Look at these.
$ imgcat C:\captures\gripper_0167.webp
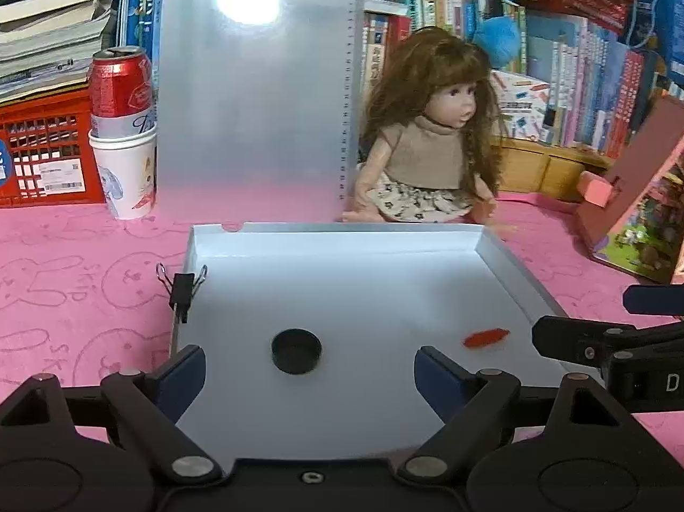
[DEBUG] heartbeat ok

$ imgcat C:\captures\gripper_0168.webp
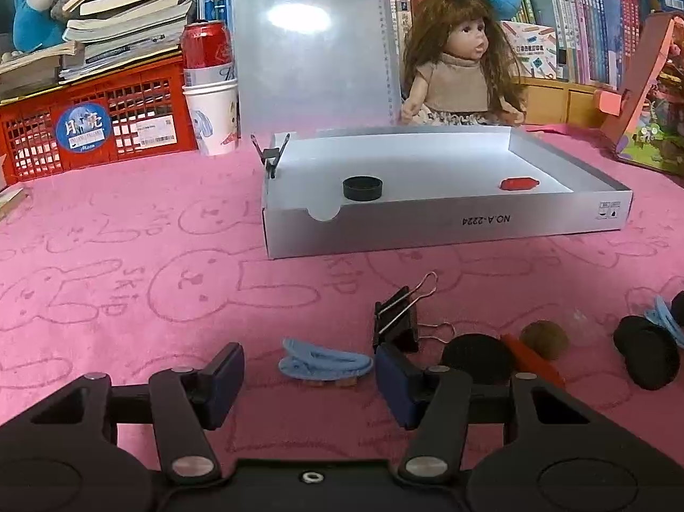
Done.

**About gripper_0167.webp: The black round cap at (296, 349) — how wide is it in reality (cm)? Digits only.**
3.4

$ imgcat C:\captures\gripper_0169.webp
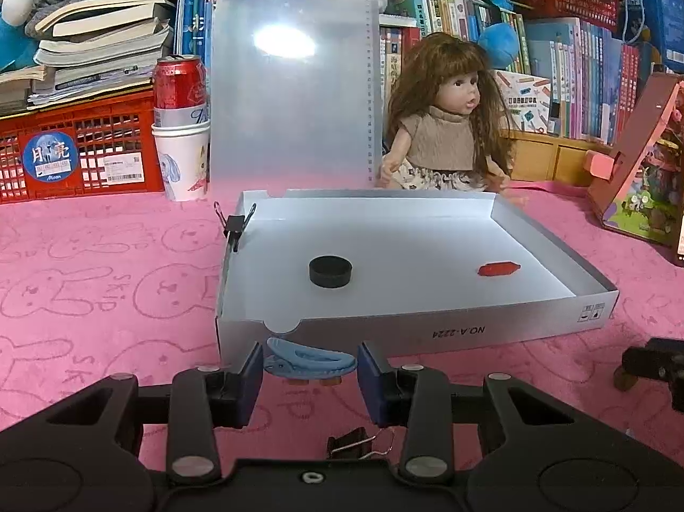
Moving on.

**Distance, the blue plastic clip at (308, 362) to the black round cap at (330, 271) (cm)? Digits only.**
15.8

